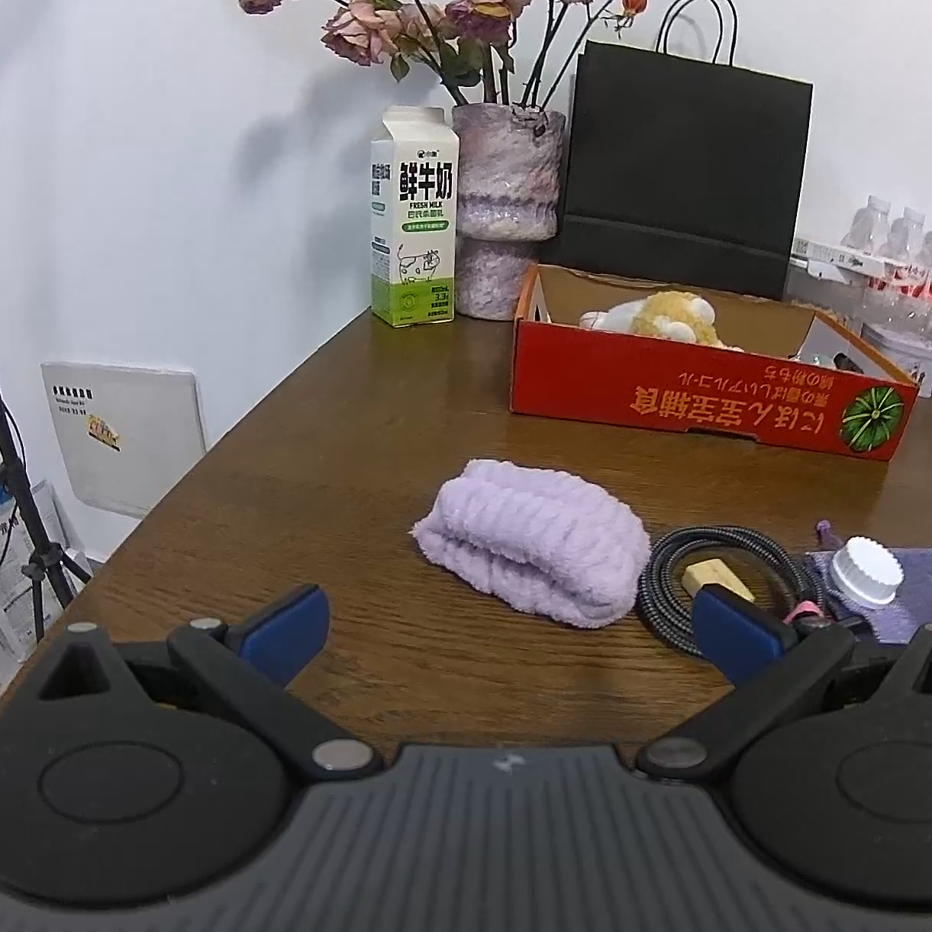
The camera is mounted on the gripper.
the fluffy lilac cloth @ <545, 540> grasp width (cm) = 6.0
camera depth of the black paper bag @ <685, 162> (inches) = 20.4
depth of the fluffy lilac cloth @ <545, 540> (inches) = 8.5
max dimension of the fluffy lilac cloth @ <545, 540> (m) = 0.093
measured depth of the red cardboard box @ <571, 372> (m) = 0.387
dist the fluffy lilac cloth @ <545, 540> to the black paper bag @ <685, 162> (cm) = 47.9
